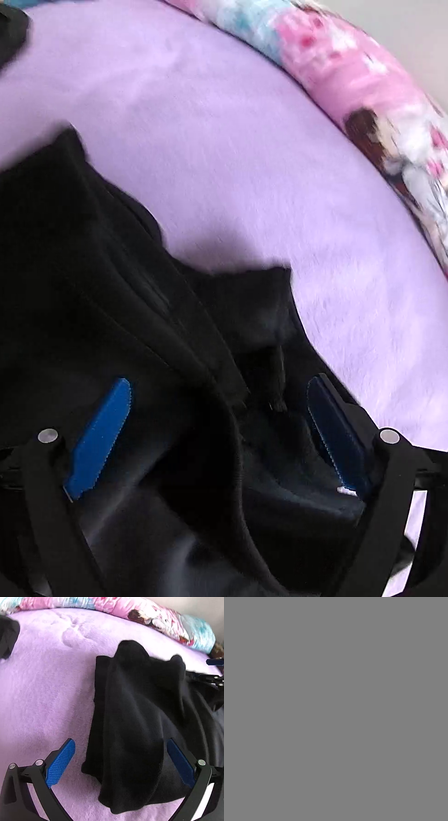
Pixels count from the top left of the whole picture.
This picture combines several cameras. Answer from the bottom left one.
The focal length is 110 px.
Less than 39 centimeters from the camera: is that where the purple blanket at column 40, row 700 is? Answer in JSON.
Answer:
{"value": true}
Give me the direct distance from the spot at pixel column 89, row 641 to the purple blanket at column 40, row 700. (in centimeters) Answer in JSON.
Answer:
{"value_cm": 24.1}
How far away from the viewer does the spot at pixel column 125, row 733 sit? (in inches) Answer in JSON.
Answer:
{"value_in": 4.4}
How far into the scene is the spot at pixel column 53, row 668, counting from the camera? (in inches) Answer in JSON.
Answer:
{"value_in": 8.2}
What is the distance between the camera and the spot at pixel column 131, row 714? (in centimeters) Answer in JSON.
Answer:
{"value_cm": 12.0}
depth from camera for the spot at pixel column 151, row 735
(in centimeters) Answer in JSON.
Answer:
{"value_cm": 11.0}
